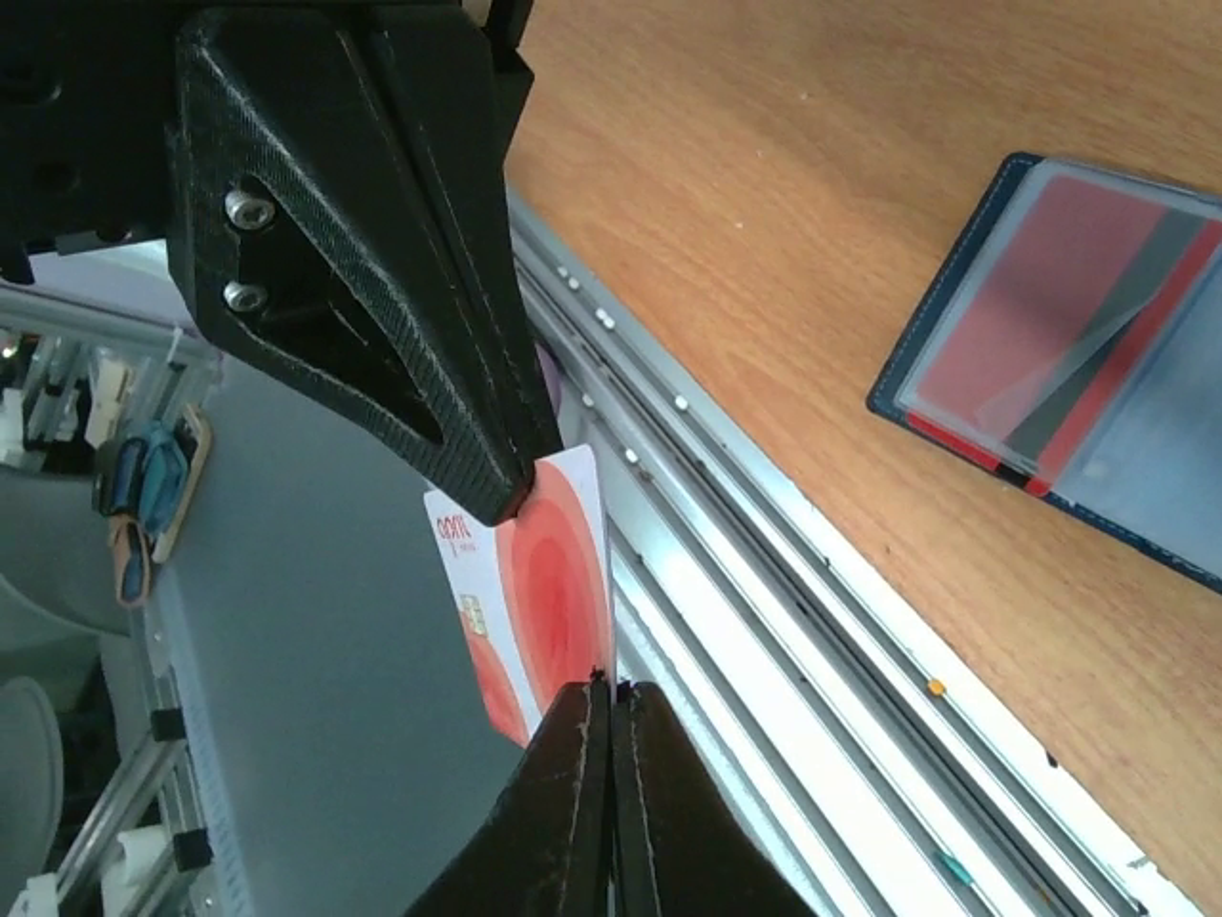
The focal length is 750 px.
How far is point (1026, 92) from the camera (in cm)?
26.6
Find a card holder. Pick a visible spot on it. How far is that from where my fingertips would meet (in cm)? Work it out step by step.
Where the fingertips would meet: pixel (610, 719), depth ≈ 9.5 cm
Card holder: pixel (1054, 358), depth ≈ 24.0 cm
Forward = object depth - fingertip depth = 24.0 - 9.5 = 14.5 cm
Right of the fingertips ≈ 14.4 cm
Down from the fingertips ≈ -6.4 cm
Straight-line distance = sqrt(forward^2 + right^2 + down^2) = sqrt(14.5^2 + 14.4^2 + (-6.4)^2) = 21.4 cm
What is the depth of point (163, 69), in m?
0.106
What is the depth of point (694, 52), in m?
0.374
